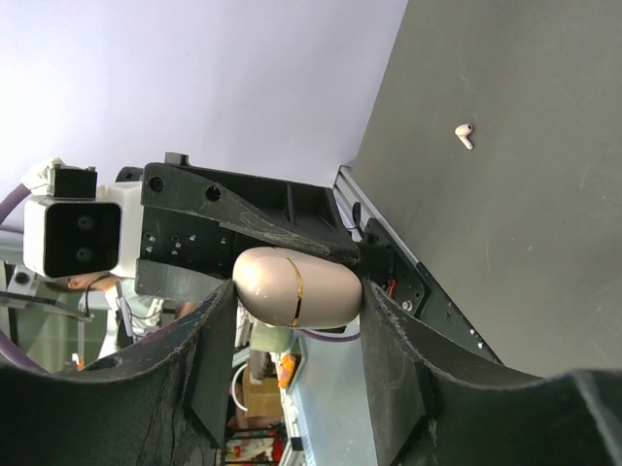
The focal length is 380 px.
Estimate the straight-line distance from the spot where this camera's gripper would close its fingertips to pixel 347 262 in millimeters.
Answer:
21

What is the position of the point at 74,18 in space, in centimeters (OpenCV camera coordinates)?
(-36.0, -33.1, 57.2)

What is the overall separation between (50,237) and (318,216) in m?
0.138

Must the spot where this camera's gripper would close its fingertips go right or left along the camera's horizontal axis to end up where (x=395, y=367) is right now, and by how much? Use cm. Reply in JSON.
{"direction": "right", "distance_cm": 2.3}

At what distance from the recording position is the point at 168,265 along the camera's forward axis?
199 mm

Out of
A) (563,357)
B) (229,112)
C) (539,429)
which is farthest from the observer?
(229,112)

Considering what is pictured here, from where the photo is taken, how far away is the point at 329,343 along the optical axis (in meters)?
0.722

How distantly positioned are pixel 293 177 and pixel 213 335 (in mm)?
699

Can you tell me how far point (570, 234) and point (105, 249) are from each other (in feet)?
1.105

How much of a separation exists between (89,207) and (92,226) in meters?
0.011

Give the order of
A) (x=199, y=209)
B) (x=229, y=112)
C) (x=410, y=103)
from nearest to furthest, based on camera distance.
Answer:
1. (x=199, y=209)
2. (x=410, y=103)
3. (x=229, y=112)

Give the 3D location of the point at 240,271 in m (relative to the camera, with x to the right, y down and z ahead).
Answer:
(-0.025, 0.012, 0.134)

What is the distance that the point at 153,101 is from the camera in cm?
65.4

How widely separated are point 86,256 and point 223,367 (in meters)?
0.145

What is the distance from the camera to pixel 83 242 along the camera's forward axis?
0.205 m

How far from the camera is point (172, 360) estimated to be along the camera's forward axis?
74 millimetres

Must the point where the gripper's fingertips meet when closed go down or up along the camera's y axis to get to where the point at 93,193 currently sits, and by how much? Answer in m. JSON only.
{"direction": "up", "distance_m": 0.044}

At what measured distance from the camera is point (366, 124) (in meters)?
0.755

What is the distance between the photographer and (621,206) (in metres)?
0.269

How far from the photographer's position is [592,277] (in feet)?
0.926

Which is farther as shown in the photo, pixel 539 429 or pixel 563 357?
pixel 563 357

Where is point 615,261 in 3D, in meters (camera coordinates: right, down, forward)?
(0.217, 0.018, 0.268)

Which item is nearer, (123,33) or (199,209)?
(199,209)

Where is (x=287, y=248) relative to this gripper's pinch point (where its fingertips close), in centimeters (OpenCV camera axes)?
(-0.6, -1.5, 1.2)

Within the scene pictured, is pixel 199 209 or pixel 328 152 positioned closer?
pixel 199 209

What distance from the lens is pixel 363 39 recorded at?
67.0cm

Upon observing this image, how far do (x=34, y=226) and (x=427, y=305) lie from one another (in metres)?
0.404
